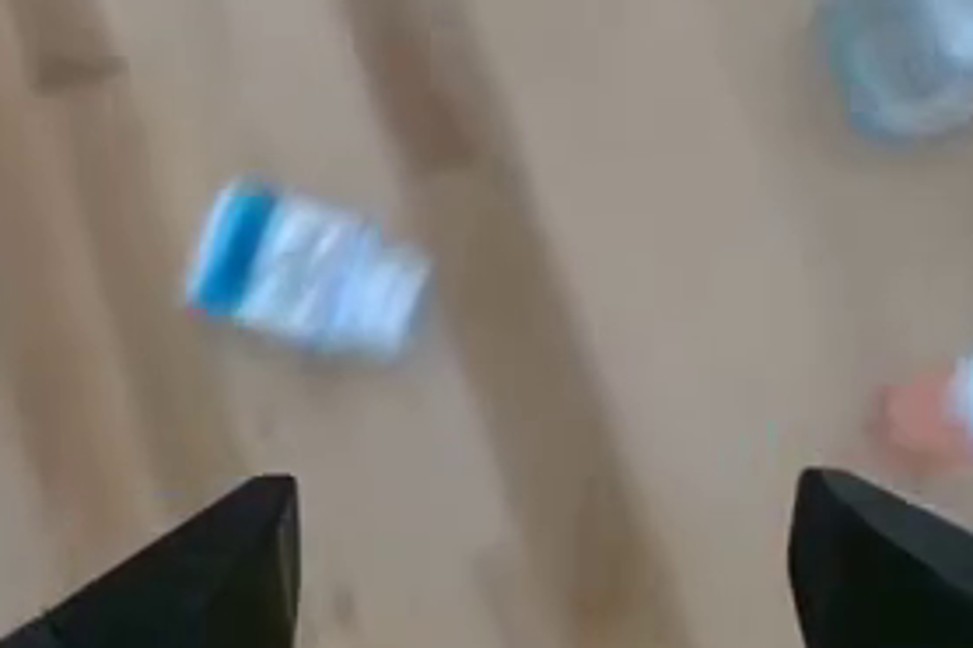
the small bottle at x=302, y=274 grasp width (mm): 52
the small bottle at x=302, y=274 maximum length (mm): 85
